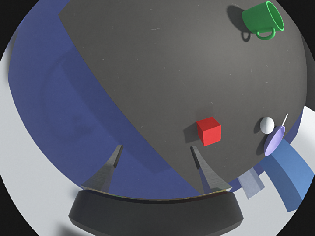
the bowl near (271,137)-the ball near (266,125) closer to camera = The ball.
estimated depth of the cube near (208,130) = 228 mm.
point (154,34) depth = 180 mm.
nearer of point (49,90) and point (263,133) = Point (263,133).
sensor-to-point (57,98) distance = 1043 mm.
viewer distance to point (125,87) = 236 mm.
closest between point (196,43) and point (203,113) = Point (196,43).
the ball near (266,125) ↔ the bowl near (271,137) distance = 144 mm.
